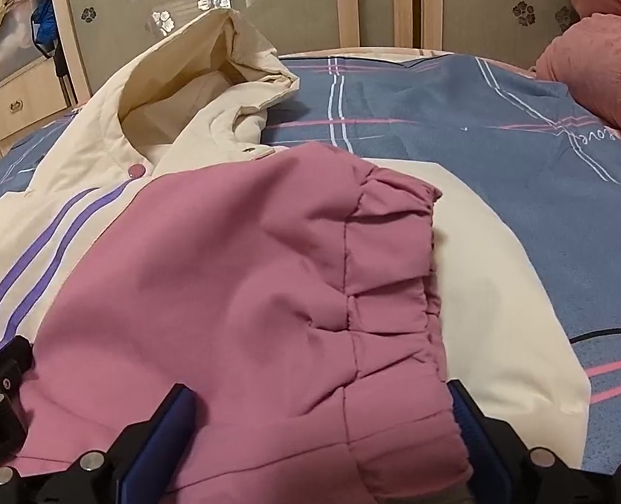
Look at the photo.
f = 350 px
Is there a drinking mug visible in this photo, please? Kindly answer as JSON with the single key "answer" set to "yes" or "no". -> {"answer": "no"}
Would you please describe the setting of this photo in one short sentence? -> It looks like a bedroom, with a bed in the foreground and light wooden furniture behind it.
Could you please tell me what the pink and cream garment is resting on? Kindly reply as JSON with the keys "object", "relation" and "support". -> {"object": "pink and cream garment", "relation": "on", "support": "blue cover with white and pink lines"}
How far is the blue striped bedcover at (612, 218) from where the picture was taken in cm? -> 22.7
